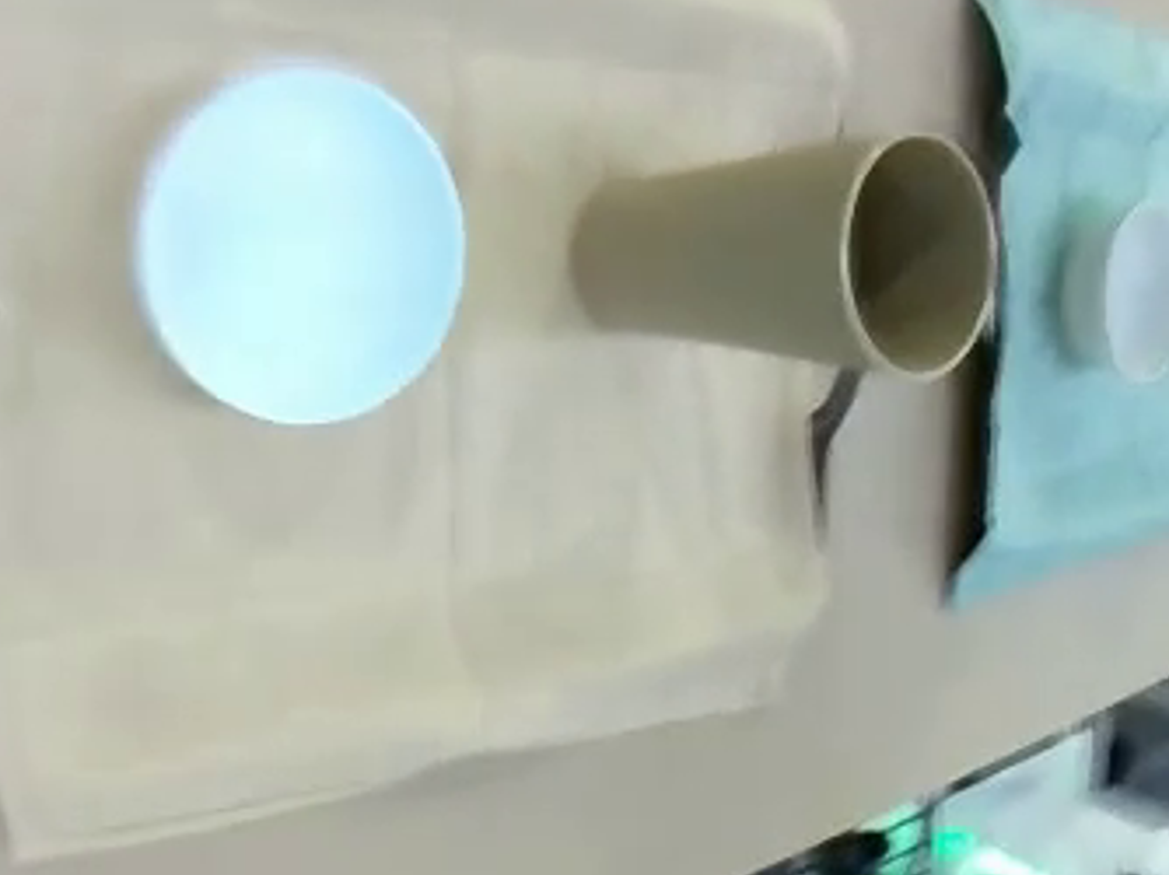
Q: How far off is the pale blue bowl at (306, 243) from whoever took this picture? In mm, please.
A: 387 mm.
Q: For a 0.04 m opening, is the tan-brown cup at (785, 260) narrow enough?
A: Nope.
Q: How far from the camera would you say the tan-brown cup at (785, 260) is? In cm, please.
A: 41.1 cm.
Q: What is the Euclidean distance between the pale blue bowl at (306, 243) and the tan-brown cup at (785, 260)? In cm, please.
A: 15.9 cm.
